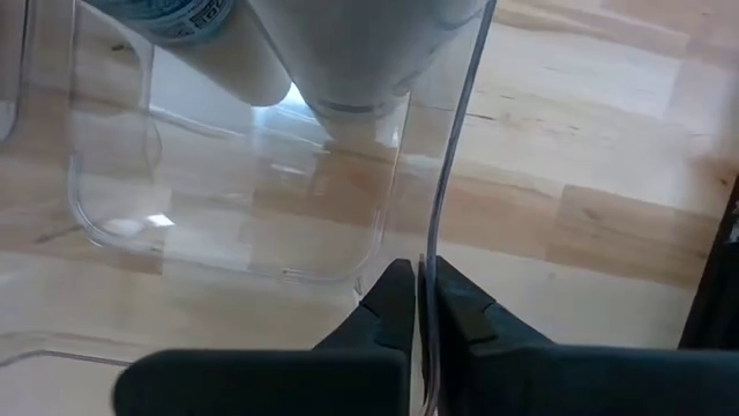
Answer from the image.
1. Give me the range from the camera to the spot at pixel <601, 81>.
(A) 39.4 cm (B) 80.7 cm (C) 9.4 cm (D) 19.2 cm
D
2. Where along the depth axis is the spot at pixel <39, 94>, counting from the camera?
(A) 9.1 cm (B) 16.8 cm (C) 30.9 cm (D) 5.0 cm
B
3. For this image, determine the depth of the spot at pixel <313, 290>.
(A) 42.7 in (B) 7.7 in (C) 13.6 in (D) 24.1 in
B
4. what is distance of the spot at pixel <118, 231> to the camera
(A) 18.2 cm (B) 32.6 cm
A
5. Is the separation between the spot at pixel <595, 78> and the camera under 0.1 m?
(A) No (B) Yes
A
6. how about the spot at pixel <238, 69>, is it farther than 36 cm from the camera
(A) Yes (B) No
B
